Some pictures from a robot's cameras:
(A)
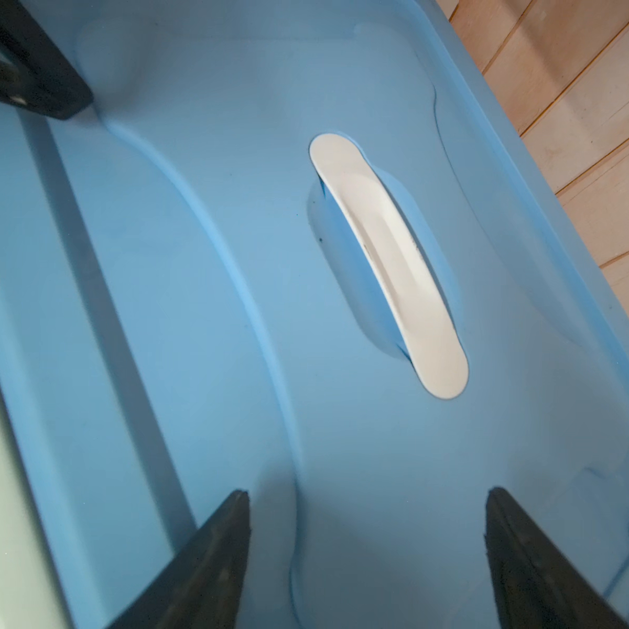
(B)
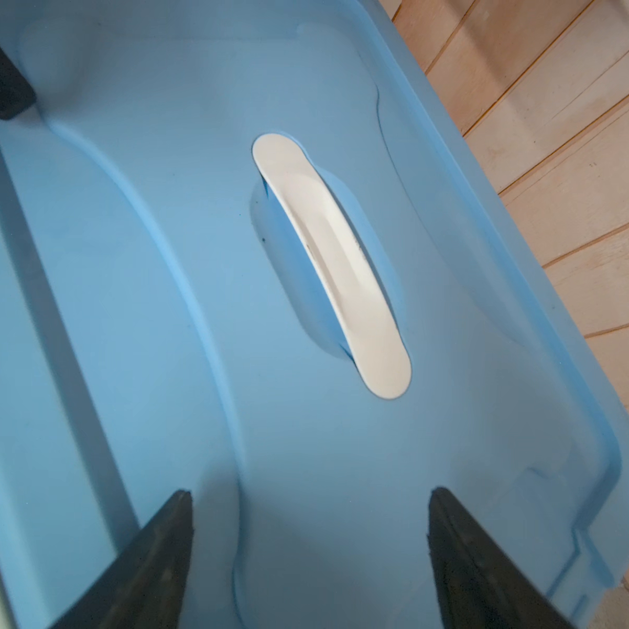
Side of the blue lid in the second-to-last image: left.
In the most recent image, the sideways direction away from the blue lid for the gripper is right.
